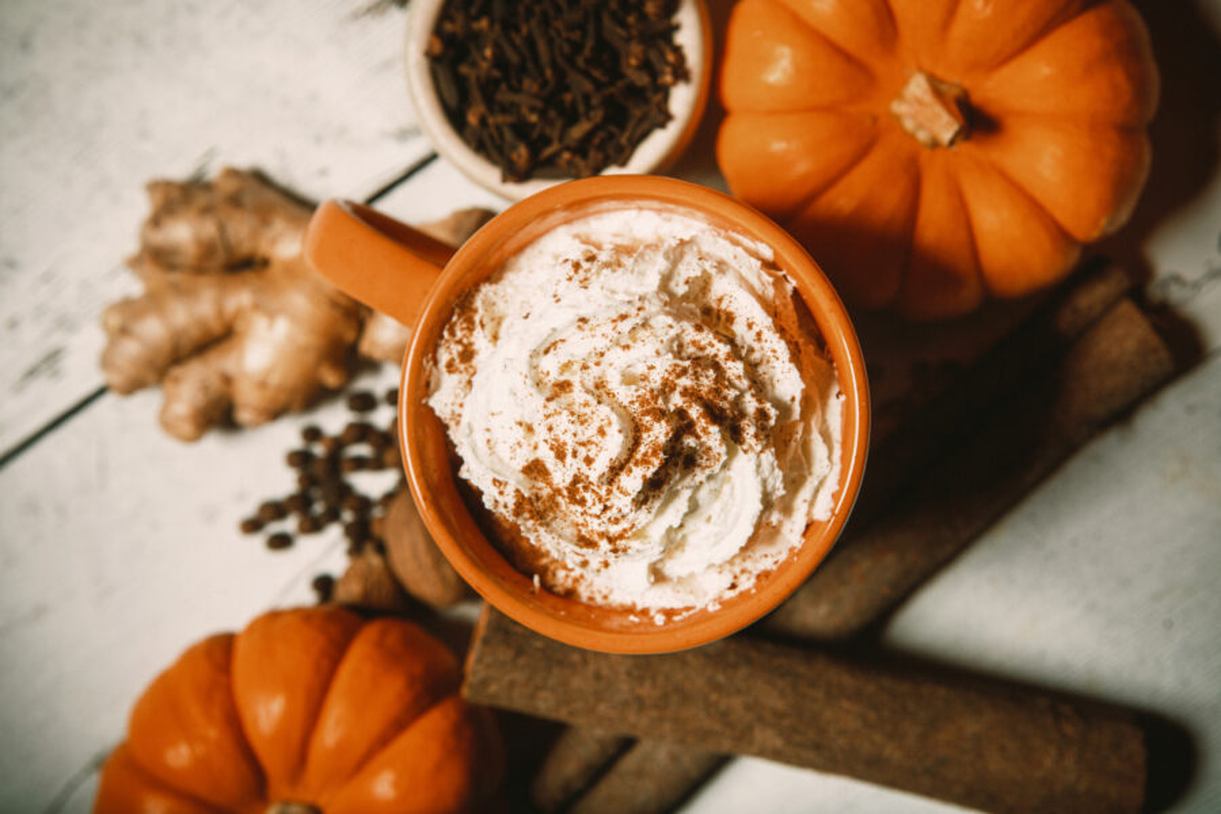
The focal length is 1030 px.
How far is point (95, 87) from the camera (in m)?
0.281
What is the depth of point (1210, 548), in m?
0.269
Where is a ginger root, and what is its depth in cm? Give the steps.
Position in the image: (238, 307)
Opposite edges: (105, 312), (485, 217)
Span in the image = √((485 − 105)² + (312 − 217)²) = 392 px
Real span ≈ 10.3 cm
Distance = focal length × real span ÷ span in the image = 1030 × 10.3 ÷ 392 = 27.1 cm
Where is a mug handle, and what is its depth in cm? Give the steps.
Position in the image: (375, 258)
Opposite edges: (309, 221), (432, 289)
Span in the image = √((432 − 309)² + (289 − 221)²) = 141 px
Real span ≈ 2.7 cm
Distance = focal length × real span ÷ span in the image = 1030 × 2.7 ÷ 141 = 19.7 cm
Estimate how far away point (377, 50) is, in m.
0.275
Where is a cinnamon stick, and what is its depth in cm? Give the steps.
Position in the image: (978, 479)
Opposite edges: (779, 634), (1153, 333)
Span in the image = √((1153 − 779)² + (634 − 333)²) = 480 px
Real span ≈ 11.9 cm
Distance = focal length × real span ÷ span in the image = 1030 × 11.9 ÷ 480 = 25.5 cm
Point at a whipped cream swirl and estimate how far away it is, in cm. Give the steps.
Position in the image: (641, 411)
Opposite edges: (498, 273), (787, 554)
Span in the image = √((787 − 498)² + (554 − 273)²) = 403 px
Real span ≈ 7.2 cm
Distance = focal length × real span ÷ span in the image = 1030 × 7.2 ÷ 403 = 18.4 cm
